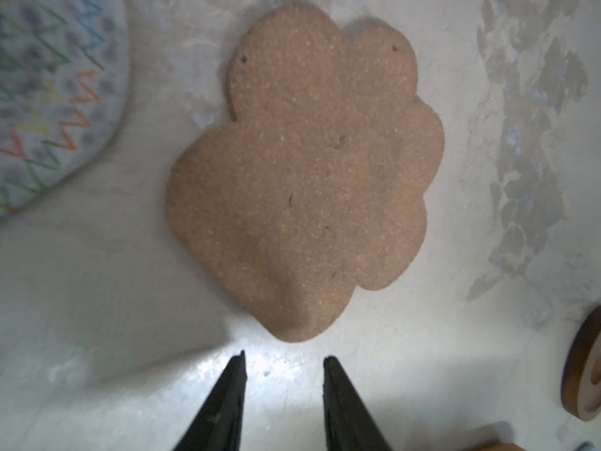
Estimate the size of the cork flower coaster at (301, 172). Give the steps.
True span ≈ 12.3 cm
Edge pixels: (244, 306), (391, 28)
Span in the image = √((391 − 244)² + (306 − 28)²) = 314 px
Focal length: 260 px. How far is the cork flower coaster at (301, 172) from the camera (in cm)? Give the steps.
Distance = focal length × true span / span in the image = 260 × 12.3 / 314 = 10.2 cm
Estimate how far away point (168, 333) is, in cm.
9.6
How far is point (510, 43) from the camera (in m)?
0.15
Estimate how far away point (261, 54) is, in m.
0.09
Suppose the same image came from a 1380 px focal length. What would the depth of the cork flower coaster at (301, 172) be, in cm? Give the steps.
Distance = focal length × true span / span in the image = 1380 × 12.3 / 314 = 54.1 cm
